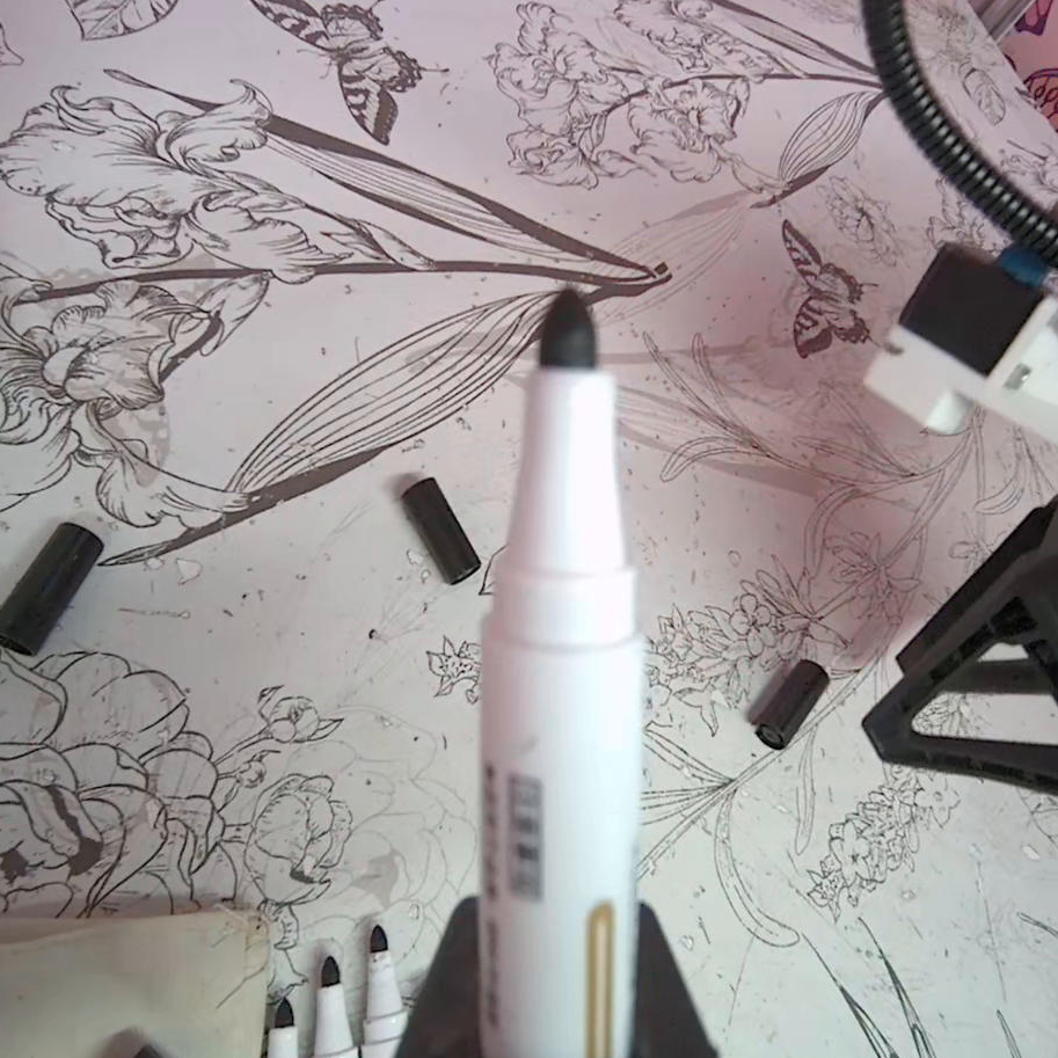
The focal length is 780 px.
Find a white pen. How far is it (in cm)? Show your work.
Location: (560, 646)
Edge pixels: (481, 749), (641, 753)
Span in pixels = sqrt((641 - 481)**2 + (753 - 749)**2) = 160 px
Real span ~ 1.2 cm
Depth = focal length * real span / span in pixels = 780 * 1.2 / 160 = 5.8 cm
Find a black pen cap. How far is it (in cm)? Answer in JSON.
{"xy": [34, 607], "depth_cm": 21.1}
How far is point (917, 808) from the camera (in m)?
0.306
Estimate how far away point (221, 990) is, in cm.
19.6
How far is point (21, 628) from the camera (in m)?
0.208
